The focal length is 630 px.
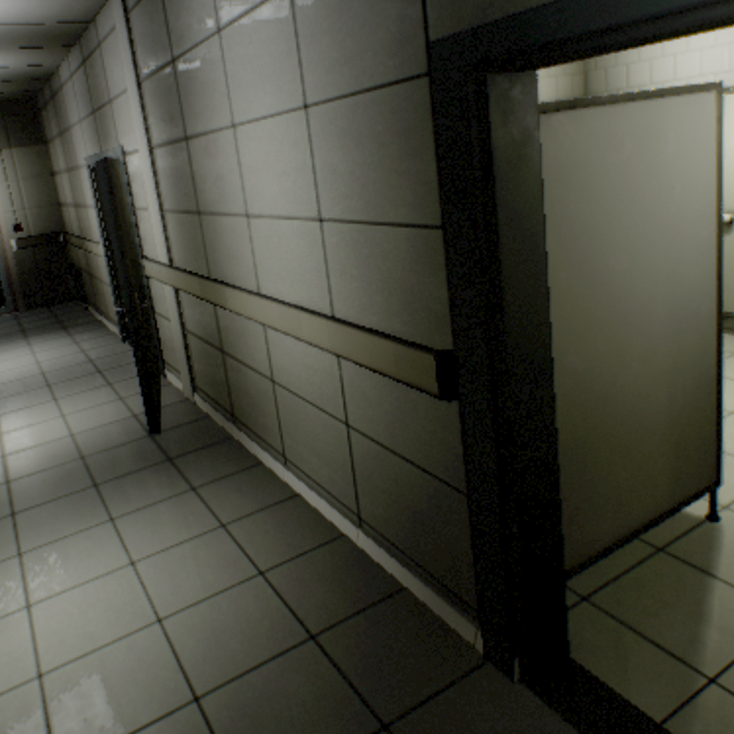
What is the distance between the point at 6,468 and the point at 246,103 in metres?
3.20

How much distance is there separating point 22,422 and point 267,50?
4.03 m

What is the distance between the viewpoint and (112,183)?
159 inches

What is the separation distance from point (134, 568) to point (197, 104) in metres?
2.60

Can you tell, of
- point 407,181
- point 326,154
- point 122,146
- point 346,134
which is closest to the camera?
point 407,181

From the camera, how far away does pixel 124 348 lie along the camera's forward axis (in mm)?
7013

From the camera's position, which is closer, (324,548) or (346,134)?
(346,134)

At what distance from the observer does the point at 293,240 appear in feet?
9.77

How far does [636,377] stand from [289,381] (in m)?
1.71

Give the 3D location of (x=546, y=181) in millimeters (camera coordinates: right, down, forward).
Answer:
(601, -640, 2142)

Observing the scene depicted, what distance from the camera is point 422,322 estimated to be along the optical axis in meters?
2.31

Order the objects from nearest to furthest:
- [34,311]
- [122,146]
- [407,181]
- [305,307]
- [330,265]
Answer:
[407,181], [330,265], [305,307], [122,146], [34,311]

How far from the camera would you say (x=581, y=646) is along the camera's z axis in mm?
2593

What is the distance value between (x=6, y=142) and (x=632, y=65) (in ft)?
28.6

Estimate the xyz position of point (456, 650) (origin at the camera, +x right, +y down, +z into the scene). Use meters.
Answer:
(0.32, 1.06, 2.61)

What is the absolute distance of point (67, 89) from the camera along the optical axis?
6668 millimetres

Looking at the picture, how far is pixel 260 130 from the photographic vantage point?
2.95m

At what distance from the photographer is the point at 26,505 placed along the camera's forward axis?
3894mm

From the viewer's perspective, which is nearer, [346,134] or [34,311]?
[346,134]

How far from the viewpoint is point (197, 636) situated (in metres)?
2.76

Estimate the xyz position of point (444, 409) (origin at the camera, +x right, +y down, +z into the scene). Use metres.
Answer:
(0.27, 0.14, 2.36)

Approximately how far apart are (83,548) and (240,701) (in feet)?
4.79

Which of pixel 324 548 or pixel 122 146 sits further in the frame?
pixel 122 146
